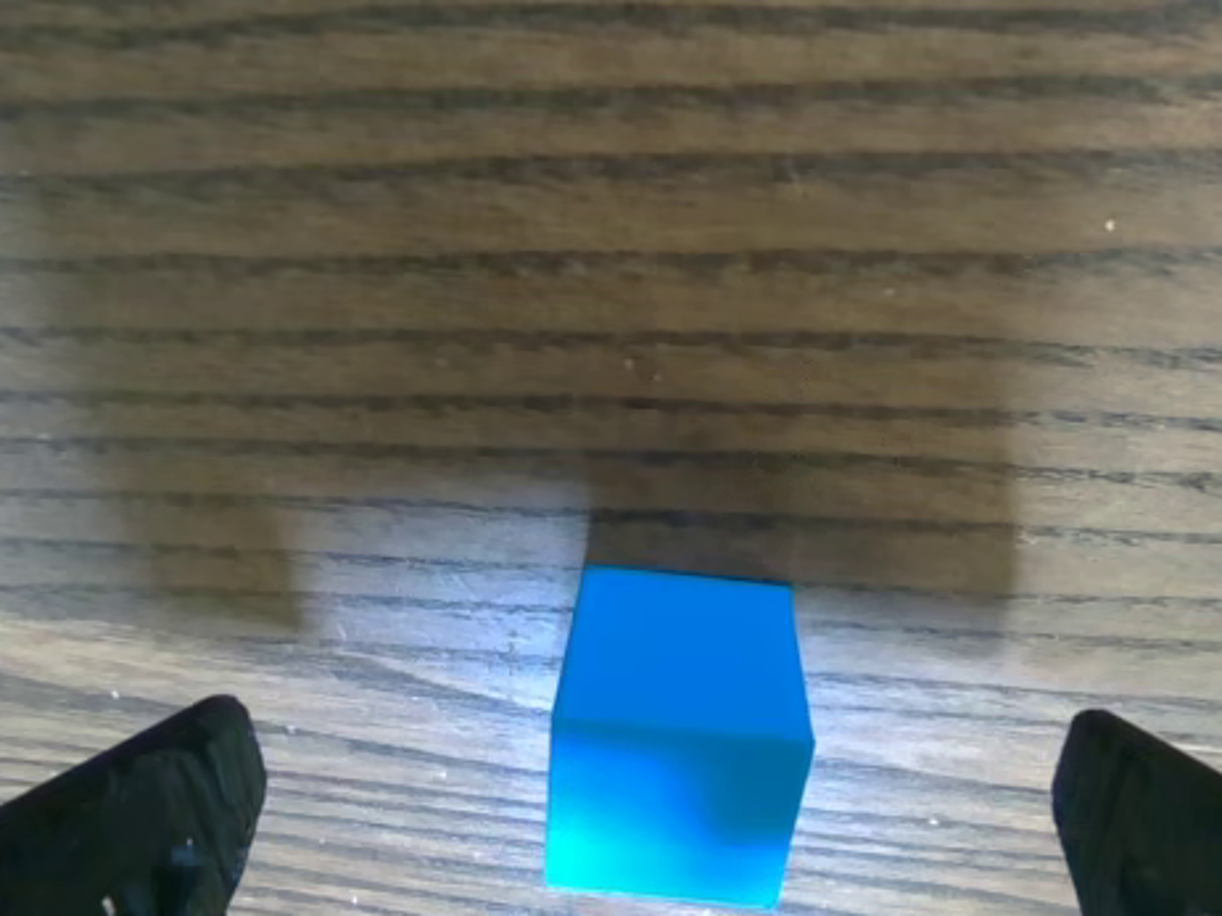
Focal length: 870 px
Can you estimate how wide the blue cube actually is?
2.6 cm.
